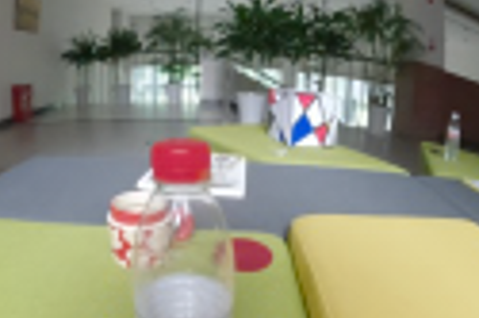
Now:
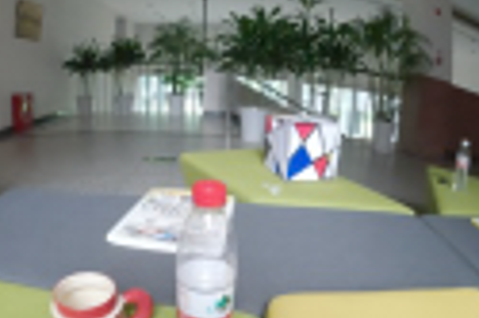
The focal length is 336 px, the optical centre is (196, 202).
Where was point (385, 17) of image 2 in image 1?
[377, 5]
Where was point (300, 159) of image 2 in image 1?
[303, 126]
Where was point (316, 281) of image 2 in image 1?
[326, 214]
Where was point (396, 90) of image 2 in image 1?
[389, 75]
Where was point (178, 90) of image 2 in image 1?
[175, 78]
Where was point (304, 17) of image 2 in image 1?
[299, 5]
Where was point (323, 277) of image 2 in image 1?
[332, 212]
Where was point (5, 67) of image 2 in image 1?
[5, 58]
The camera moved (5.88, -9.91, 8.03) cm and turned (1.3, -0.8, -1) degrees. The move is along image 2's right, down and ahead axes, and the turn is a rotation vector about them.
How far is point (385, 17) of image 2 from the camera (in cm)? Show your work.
In image 1: (377, 5)
Lens distortion: too large to triangulate
Estimated depth ~ 324.9 cm
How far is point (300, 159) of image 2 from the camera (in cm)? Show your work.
In image 1: (303, 126)
Lens distortion: too large to triangulate
Estimated depth ~ 111.4 cm
